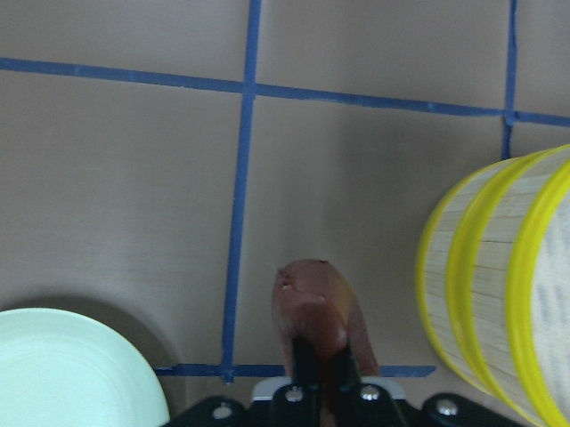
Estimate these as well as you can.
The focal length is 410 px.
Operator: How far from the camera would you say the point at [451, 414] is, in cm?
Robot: 10.3 centimeters
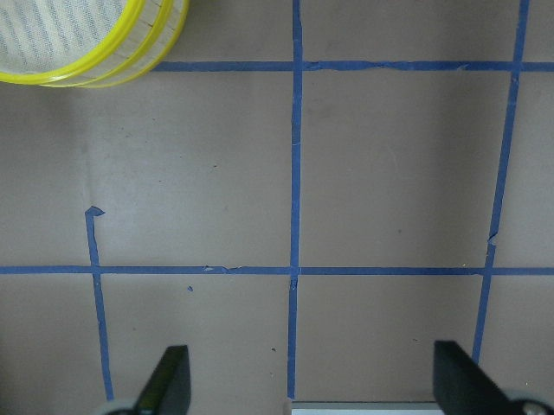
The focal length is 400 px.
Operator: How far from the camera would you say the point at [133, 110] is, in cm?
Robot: 45.0 centimeters
